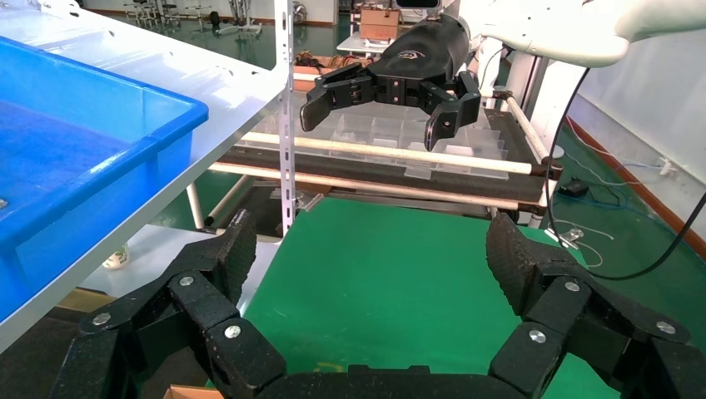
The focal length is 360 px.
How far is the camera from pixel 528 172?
90.7 cm

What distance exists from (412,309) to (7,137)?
54.0cm

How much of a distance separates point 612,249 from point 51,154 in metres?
2.281

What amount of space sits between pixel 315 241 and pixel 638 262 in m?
1.893

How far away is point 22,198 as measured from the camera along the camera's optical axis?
289 millimetres

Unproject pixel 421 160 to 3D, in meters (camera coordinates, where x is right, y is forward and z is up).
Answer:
(0.178, 0.950, 0.115)

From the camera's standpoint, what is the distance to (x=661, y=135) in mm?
2216

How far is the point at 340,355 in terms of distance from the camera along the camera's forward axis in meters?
0.508

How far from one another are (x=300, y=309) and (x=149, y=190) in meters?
0.321

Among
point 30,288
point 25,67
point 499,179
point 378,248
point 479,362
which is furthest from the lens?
point 499,179

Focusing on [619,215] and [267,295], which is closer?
[267,295]

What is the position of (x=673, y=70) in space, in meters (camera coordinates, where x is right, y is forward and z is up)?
(1.962, 2.209, 0.824)

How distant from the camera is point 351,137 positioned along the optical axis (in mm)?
1094

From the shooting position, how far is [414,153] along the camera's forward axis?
95.3 centimetres

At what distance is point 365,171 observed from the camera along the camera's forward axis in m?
1.013

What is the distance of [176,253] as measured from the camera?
0.827 m

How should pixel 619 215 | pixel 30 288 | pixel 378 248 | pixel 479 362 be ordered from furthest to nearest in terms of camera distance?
pixel 619 215
pixel 378 248
pixel 479 362
pixel 30 288

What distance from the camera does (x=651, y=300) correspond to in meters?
1.627

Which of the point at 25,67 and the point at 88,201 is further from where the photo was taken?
the point at 25,67

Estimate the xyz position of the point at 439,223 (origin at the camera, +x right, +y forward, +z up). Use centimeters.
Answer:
(18.4, 78.3, -4.2)

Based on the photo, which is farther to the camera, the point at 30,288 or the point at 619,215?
the point at 619,215

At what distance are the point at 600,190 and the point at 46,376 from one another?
2816 mm

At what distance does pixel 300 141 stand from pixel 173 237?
406 mm
